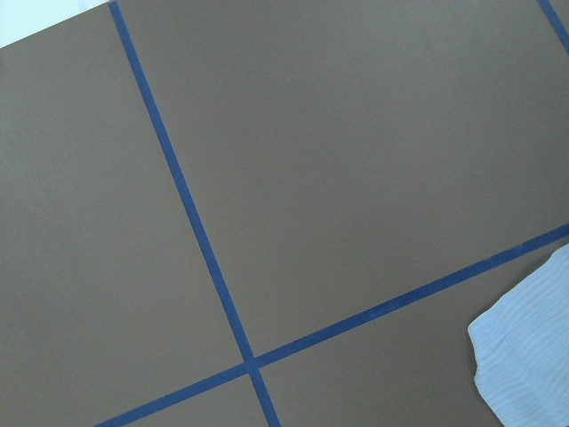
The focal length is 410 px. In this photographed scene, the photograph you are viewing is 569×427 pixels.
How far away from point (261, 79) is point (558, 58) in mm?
290

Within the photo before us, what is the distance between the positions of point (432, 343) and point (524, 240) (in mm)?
126

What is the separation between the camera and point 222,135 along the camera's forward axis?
0.405m

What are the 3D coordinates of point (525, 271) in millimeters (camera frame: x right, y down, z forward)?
(218, 50, 373)

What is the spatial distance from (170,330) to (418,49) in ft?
1.182

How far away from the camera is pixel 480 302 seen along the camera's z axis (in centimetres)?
37.1

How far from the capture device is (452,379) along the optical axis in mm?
364

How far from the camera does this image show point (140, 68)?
420 millimetres

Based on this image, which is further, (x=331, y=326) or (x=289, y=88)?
(x=289, y=88)

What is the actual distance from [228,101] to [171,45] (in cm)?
8.6

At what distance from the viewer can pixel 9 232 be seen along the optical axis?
403 mm

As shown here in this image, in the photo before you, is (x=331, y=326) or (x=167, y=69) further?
(x=167, y=69)

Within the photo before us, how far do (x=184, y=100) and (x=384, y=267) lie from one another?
254 millimetres

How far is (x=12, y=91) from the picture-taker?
16.68 inches

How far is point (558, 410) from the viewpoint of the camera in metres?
0.353

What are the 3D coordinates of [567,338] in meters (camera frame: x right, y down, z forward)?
(0.247, 0.107, 0.360)

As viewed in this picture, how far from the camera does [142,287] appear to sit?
0.388 m

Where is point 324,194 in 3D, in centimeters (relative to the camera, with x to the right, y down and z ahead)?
(3.8, -2.0, 39.2)

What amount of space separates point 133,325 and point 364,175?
10.14 inches

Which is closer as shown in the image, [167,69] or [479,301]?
[479,301]

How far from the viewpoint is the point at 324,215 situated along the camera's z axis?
38.9cm
